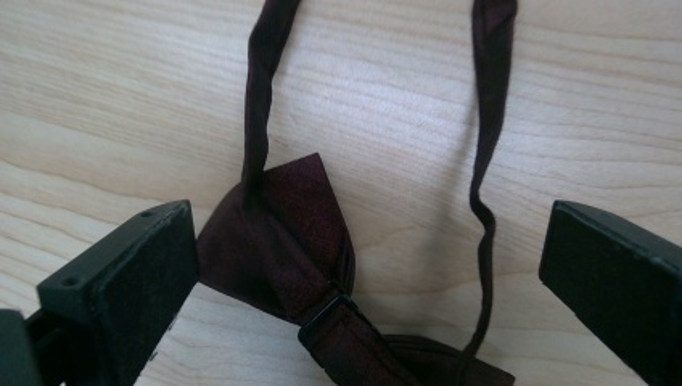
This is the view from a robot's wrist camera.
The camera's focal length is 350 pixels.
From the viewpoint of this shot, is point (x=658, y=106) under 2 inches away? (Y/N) N
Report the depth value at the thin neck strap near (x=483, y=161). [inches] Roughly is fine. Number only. 5
